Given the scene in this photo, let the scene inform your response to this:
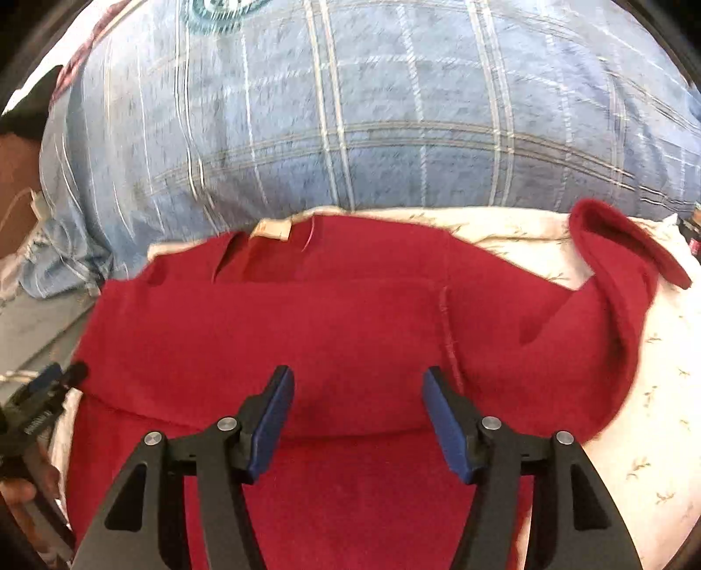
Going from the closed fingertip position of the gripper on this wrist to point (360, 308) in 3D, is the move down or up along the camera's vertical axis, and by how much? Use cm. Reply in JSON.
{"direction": "up", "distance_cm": 3.1}

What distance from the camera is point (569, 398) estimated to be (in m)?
0.098

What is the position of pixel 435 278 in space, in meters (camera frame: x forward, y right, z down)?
(0.164, 0.050, -0.013)

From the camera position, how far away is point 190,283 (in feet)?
0.687

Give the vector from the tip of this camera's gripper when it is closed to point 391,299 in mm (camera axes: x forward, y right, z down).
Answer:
(31, 20, -37)

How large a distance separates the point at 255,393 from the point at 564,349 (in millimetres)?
170

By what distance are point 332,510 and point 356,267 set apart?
0.486 feet

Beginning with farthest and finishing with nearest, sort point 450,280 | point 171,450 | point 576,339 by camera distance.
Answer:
point 450,280, point 576,339, point 171,450

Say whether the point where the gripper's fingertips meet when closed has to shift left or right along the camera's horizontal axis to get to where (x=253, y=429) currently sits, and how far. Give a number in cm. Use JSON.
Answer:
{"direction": "left", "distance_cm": 3.3}

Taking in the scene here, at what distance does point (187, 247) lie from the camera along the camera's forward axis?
0.883 ft

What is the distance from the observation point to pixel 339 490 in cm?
10.0

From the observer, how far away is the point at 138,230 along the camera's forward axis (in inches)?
10.20

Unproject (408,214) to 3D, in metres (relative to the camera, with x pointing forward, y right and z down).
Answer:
(0.237, 0.048, -0.079)

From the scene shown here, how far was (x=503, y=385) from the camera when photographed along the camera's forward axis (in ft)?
0.373

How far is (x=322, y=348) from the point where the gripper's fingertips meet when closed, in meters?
0.027

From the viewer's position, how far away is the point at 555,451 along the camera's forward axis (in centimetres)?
5.4

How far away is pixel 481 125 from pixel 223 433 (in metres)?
0.273

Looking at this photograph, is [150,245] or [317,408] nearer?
[317,408]

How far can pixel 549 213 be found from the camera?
0.700 ft

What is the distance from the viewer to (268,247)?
221mm

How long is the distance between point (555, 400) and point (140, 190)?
42.5cm

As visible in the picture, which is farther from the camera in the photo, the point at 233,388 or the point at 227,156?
the point at 227,156

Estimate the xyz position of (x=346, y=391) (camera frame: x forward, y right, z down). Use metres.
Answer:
(0.130, -0.004, 0.046)

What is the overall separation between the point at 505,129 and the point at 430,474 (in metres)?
0.266

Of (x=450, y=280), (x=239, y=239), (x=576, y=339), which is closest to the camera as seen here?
(x=576, y=339)

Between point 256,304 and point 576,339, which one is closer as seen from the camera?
point 576,339

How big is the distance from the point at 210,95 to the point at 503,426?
330 mm
